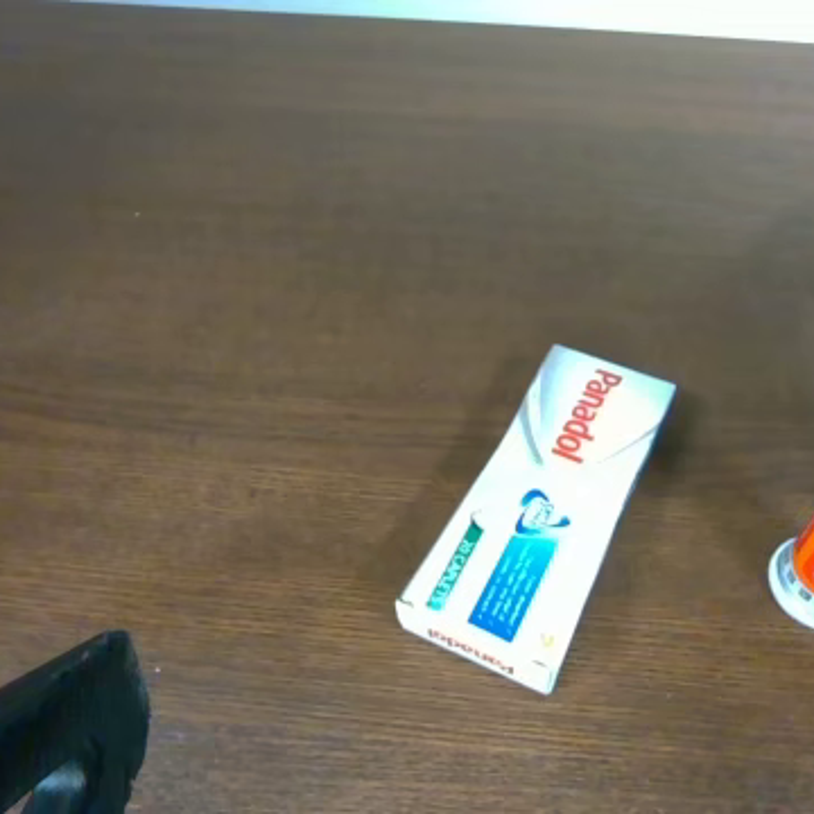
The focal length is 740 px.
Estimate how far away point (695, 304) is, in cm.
35.0
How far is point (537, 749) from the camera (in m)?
0.214
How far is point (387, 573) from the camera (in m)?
0.251
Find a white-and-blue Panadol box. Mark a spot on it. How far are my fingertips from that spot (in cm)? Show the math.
Where the fingertips would meet: at (499, 668), depth: about 9.5 cm
White-and-blue Panadol box: at (496, 591), depth: about 21.6 cm
Forward = object depth - fingertip depth = 21.6 - 9.5 = 12.1 cm
Right of the fingertips: about -0.2 cm
Down from the fingertips: about 2.0 cm
Distance = sqrt(forward^2 + right^2 + down^2) = sqrt(12.1^2 + (-0.2)^2 + 2.0^2) = 12.3 cm
